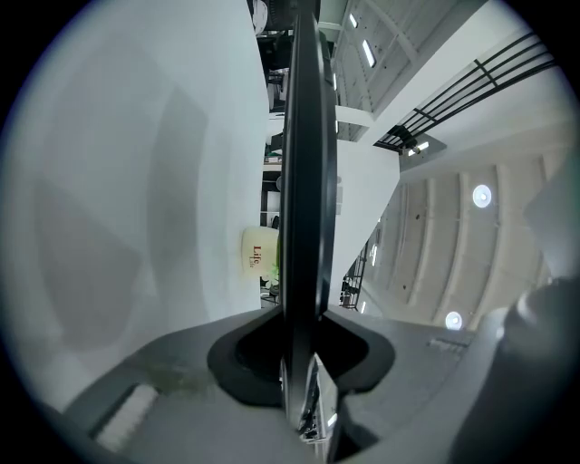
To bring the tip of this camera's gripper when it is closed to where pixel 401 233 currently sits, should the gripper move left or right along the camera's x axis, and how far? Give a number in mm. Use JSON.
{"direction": "right", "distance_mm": 4420}

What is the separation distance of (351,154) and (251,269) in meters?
3.434

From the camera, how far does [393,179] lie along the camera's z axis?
2820 millimetres

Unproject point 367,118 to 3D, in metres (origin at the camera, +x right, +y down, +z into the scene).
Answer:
(1.425, -2.244, 1.956)

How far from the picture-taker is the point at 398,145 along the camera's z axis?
2.627 m

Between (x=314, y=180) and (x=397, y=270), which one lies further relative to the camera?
(x=397, y=270)

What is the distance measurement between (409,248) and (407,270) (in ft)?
2.750

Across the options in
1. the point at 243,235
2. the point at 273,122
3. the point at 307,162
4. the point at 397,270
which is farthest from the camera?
the point at 397,270

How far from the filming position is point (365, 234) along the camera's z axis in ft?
10.069

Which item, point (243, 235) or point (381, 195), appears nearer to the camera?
point (243, 235)

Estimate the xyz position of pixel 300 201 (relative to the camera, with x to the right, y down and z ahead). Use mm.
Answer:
(4, -19, 75)

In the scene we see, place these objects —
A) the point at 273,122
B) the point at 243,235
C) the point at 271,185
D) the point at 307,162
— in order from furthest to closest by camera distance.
1. the point at 271,185
2. the point at 273,122
3. the point at 243,235
4. the point at 307,162

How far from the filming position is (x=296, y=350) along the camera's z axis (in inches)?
3.35

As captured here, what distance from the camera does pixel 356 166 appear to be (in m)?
2.799

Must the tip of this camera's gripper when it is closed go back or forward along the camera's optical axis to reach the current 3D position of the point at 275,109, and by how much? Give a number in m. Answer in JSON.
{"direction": "forward", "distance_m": 1.482}

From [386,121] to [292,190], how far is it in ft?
10.821

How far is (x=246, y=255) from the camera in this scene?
0.317 m

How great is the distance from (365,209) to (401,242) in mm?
3340

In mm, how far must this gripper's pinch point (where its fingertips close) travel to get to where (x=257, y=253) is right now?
224

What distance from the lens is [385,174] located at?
2.807 m

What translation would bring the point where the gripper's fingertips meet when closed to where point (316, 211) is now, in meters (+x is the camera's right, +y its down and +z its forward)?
(0.005, -0.067, -0.034)

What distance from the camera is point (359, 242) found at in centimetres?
310.4

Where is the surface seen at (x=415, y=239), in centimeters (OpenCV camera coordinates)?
(451.2, 18.1, 405.8)

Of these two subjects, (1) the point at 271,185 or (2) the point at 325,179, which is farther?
(1) the point at 271,185

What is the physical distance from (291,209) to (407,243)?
622.0 cm

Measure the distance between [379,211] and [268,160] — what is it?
2.750m

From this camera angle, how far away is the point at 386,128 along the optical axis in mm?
2017
